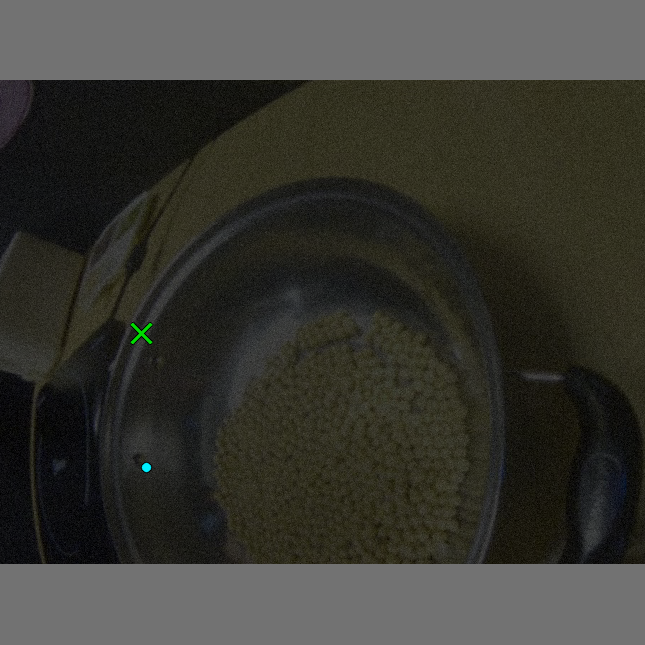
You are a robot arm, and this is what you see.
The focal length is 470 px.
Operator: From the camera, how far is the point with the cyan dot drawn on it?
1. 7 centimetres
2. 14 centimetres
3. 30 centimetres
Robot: 3
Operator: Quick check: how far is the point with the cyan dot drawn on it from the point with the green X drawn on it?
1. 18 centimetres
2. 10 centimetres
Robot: 2
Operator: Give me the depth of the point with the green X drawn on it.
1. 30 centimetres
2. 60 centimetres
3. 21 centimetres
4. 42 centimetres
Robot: 1
